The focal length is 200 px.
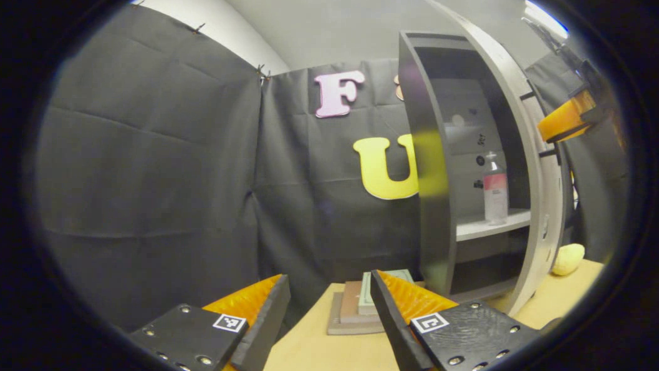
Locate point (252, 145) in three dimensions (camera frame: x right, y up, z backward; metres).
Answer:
(-0.439, 0.254, -1.046)

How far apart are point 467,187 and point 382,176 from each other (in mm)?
396

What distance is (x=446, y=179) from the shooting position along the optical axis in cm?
38.1

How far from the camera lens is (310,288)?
3.134ft

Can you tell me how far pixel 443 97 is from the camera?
0.661 meters

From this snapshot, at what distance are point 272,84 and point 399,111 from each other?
839 mm

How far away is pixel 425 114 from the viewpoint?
1.507 feet

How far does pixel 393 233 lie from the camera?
867mm

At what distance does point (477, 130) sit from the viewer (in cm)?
61.8

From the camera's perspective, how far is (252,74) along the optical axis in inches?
41.64

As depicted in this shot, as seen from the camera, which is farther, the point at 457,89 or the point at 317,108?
the point at 317,108

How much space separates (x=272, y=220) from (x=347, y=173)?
47.1 centimetres

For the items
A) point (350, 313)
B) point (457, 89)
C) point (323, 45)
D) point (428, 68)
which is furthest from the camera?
point (323, 45)

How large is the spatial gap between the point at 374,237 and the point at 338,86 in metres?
0.957

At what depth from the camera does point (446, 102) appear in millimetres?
659

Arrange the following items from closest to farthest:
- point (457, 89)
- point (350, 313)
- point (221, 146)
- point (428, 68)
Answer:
point (350, 313), point (428, 68), point (457, 89), point (221, 146)

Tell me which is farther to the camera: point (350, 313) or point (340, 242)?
point (340, 242)

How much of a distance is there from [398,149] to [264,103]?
0.858 m

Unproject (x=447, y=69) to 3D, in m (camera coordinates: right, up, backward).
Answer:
(0.471, 0.513, -0.553)

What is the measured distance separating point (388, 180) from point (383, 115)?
392 mm

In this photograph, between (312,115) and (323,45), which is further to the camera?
(323,45)

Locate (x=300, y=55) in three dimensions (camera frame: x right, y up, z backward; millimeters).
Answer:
(-400, 2022, -2173)

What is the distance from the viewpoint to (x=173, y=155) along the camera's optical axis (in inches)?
22.43
